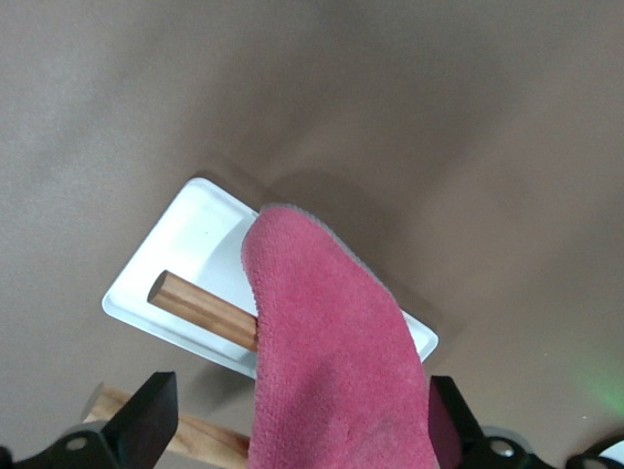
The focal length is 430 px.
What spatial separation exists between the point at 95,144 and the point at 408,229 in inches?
8.24

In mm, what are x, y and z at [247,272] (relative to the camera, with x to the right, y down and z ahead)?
(-32, 19, 216)

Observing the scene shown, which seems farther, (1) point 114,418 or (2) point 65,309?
(2) point 65,309

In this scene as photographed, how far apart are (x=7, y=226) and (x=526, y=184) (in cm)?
34.9

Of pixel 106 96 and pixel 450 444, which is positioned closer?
pixel 450 444

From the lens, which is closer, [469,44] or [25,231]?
[25,231]

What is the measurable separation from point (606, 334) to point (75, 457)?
0.49 m

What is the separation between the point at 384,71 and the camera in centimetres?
26.5

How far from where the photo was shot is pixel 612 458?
49.4 cm

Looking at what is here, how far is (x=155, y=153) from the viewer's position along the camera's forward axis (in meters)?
0.25

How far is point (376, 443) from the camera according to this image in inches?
7.84

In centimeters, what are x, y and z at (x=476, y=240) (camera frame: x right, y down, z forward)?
(13.1, 0.5, 33.5)

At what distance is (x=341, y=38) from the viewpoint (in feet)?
0.82

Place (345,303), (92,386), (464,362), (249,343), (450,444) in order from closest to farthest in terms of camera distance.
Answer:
(450,444)
(249,343)
(345,303)
(92,386)
(464,362)

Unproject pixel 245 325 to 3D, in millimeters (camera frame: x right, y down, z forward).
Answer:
(-29, 40, 188)

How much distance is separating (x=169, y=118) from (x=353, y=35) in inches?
4.62

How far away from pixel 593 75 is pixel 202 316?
32.0cm

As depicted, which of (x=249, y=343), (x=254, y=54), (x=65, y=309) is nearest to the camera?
(x=249, y=343)

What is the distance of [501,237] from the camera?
341 millimetres

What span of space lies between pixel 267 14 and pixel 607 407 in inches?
21.68

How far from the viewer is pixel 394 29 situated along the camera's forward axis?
10.10 inches

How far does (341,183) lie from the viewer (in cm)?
28.6

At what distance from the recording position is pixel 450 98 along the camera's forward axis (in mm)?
283
